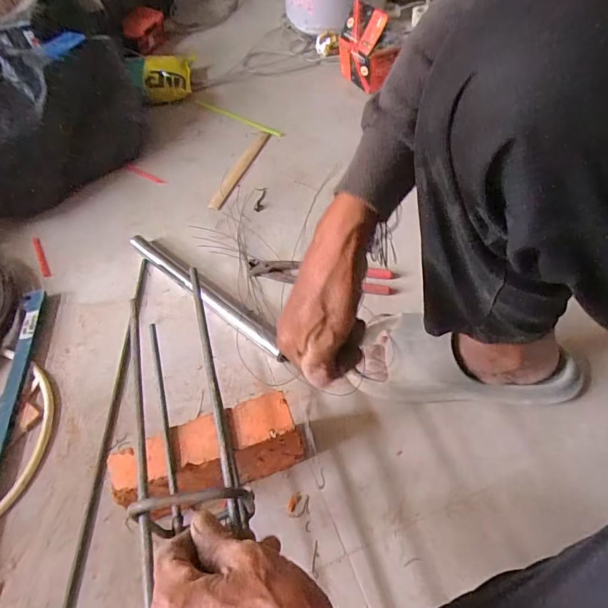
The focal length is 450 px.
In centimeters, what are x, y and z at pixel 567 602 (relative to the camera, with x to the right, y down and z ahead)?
(14.8, 16.8, 25.0)

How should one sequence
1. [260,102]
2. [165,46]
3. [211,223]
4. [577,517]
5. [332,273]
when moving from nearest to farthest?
[332,273] < [577,517] < [211,223] < [260,102] < [165,46]

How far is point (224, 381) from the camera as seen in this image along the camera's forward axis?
0.602 meters

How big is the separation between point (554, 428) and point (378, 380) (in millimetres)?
210

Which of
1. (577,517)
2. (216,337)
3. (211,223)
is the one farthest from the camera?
(211,223)

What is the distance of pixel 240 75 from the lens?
3.461 ft

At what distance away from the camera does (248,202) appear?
0.788 m

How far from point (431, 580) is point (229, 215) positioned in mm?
591

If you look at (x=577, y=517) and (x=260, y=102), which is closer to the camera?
(x=577, y=517)

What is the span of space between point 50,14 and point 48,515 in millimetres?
952

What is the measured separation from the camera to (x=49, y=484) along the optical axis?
0.535 meters

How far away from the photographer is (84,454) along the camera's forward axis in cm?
55.3

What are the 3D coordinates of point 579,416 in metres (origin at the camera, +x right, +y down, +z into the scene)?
(0.324, 0.132, 0.525)

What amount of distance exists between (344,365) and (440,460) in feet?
0.736

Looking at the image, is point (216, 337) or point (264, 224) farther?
point (264, 224)

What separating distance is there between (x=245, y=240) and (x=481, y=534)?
52.1 centimetres

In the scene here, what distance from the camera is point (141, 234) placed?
0.781 metres

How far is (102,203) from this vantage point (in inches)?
33.19

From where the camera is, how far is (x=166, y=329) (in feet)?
2.138

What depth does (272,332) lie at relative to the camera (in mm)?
619

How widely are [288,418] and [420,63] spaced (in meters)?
0.334

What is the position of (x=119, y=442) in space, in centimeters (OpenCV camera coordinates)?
(-22.9, 17.2, 55.2)
